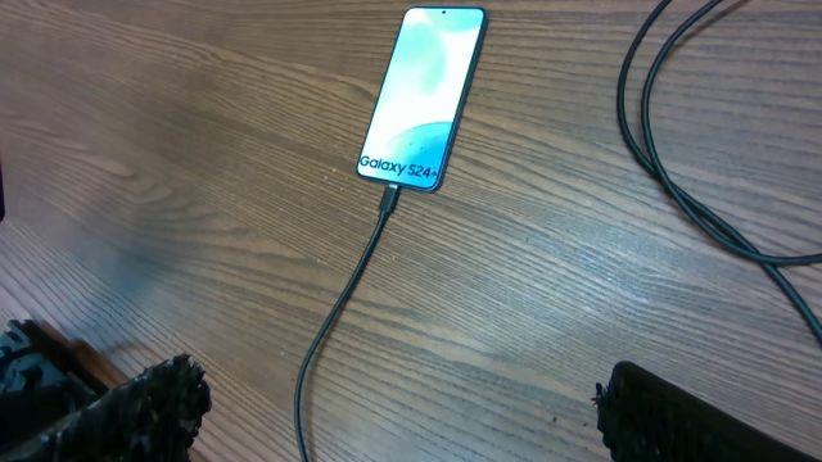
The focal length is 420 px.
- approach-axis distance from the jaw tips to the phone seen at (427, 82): 29.0 cm
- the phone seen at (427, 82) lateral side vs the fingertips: right
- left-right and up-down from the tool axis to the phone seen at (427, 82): right: 1.4 cm / up: 3.9 cm
